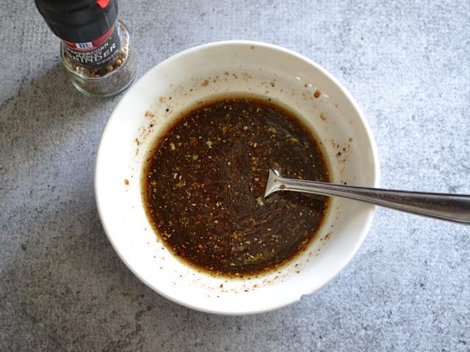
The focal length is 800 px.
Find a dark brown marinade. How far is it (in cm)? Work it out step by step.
Pixel: (233, 187)
Endpoints: (175, 254), (294, 115)
Apparent span = √((294 − 175)² + (254 − 115)²) = 183 px
Real span ≈ 10.9 cm
Distance = focal length × real span / apparent span = 800 × 10.9 / 183 = 47.7 cm
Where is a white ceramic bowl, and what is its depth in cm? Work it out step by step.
Pixel: (192, 89)
Endpoints: (101, 215), (368, 127)
Apparent span = √((368 − 101)² + (215 − 127)²) = 281 px
Real span ≈ 16.1 cm
Distance = focal length × real span / apparent span = 800 × 16.1 / 281 = 45.8 cm
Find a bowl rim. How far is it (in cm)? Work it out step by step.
Pixel: (334, 81)
Endpoints: (116, 253), (358, 105)
Apparent span = √((358 − 116)² + (253 − 105)²) = 284 px
Real span ≈ 15.5 cm
Distance = focal length × real span / apparent span = 800 × 15.5 / 284 = 43.7 cm
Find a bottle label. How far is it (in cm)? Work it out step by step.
Pixel: (95, 49)
Endpoints: (70, 58), (120, 41)
Apparent span = √((120 − 70)² + (58 − 41)²) = 53 px
Real span ≈ 2.9 cm
Distance = focal length × real span / apparent span = 800 × 2.9 / 53 = 43.8 cm
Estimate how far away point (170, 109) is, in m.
0.48
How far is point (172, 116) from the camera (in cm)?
48.6
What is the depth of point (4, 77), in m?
0.49
